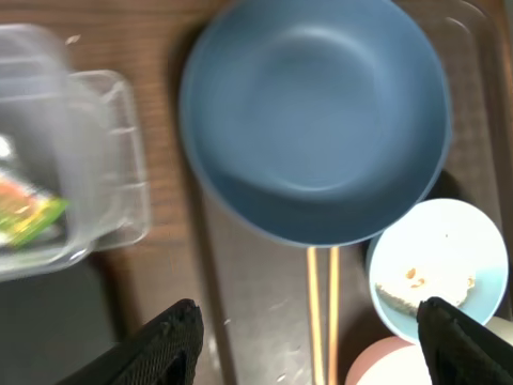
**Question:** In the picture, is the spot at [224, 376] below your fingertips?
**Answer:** Yes.

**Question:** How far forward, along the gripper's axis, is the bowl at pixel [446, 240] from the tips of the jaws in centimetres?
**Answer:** Around 19.1 cm to go.

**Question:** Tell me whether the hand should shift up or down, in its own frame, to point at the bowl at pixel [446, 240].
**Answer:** It's down in the gripper's frame.

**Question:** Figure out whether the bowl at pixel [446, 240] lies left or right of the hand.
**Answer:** It's right for the bowl at pixel [446, 240].

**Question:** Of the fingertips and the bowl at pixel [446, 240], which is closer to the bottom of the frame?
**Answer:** The fingertips are closer to the bottom edge than the bowl at pixel [446, 240].

